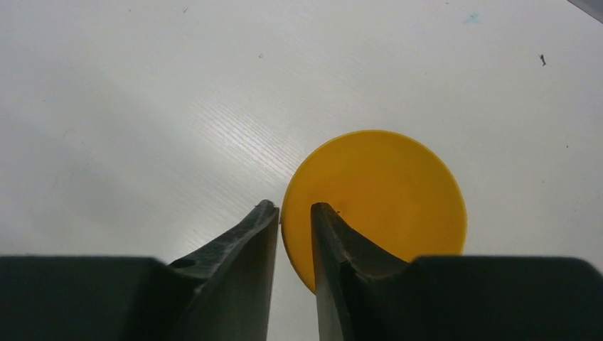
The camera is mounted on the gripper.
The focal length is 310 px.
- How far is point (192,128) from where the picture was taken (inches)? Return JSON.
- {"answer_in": 12}
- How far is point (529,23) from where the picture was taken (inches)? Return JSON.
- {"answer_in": 13}
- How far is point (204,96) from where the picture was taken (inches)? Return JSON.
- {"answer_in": 12}
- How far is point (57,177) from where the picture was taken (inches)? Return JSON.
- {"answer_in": 12}
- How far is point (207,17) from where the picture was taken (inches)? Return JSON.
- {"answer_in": 12}
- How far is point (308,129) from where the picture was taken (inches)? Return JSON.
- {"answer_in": 12}
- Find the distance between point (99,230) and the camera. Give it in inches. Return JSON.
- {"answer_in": 11}
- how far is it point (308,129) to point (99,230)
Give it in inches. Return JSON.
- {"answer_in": 9}
